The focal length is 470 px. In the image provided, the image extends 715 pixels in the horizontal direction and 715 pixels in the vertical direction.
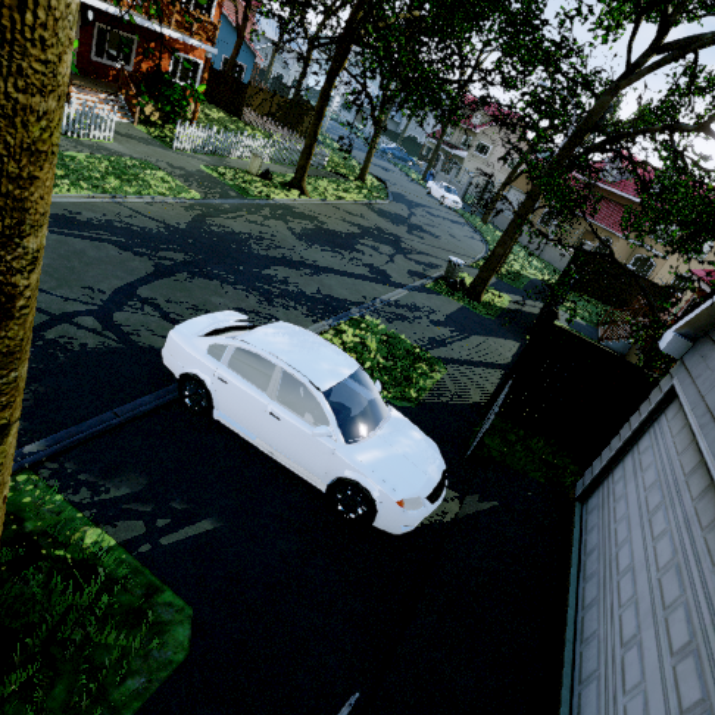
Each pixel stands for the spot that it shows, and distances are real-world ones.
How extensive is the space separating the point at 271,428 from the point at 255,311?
15.3 ft

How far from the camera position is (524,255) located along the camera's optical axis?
3169 cm

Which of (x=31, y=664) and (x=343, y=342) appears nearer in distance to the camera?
(x=31, y=664)

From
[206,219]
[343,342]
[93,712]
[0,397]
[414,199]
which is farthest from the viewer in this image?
[414,199]

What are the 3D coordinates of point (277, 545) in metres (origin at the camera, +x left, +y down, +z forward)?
(0.94, 2.20, 5.64)

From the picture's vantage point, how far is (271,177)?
2060cm

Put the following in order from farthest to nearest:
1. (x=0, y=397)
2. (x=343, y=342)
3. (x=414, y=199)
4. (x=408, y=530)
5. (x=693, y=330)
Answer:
(x=414, y=199) → (x=343, y=342) → (x=693, y=330) → (x=408, y=530) → (x=0, y=397)

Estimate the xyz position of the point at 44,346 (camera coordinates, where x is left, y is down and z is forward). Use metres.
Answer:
(4.62, -0.17, 7.06)

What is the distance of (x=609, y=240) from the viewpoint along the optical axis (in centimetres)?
3861

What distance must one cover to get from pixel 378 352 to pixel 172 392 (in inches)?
197

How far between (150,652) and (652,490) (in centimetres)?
570

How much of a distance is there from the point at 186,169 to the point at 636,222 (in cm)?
1644

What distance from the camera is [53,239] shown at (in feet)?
31.8

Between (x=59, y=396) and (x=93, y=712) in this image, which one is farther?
(x=59, y=396)

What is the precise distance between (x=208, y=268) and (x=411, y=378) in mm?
5520

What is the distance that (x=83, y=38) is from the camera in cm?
1883

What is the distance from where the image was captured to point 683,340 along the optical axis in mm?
6924

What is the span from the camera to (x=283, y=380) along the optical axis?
21.6ft

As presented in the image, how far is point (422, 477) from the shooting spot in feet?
20.6

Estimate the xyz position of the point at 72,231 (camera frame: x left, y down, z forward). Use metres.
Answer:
(6.17, -2.75, 10.27)

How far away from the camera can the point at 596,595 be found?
18.2 feet

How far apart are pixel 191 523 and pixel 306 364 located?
239 cm

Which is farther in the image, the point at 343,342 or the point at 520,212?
the point at 520,212
